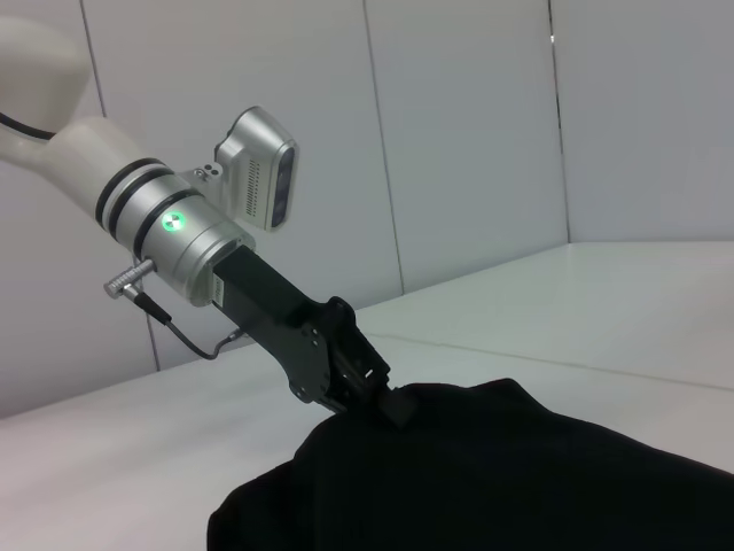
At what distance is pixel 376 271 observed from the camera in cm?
104.9

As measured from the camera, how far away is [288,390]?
0.676 m

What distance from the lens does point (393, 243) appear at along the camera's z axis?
106.4 cm

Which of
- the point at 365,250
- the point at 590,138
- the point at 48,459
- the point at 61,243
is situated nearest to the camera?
the point at 48,459

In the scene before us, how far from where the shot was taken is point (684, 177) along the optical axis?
1.115m

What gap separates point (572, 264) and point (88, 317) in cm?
71.1

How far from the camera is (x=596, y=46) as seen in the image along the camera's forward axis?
1.172m

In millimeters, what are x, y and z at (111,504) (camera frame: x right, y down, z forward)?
(-179, 155, 479)

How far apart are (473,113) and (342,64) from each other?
0.260 meters

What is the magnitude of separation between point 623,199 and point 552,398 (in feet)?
2.469

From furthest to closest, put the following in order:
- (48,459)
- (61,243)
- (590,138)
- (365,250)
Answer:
(590,138) → (365,250) → (61,243) → (48,459)

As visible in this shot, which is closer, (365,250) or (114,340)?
(114,340)

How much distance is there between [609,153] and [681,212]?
0.159 metres

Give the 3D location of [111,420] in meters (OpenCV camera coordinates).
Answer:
(-0.248, 0.136, 0.664)

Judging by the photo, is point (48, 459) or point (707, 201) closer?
point (48, 459)

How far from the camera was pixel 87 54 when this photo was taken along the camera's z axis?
79.1 centimetres

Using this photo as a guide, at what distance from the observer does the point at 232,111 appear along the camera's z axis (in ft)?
2.934

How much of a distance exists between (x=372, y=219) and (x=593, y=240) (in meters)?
0.464

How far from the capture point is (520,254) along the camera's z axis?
123.0cm

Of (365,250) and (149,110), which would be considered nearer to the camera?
(149,110)

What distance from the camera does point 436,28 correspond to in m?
1.081

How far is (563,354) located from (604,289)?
273 mm

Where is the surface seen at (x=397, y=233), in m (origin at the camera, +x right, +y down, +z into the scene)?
(0.037, -0.068, 1.067)
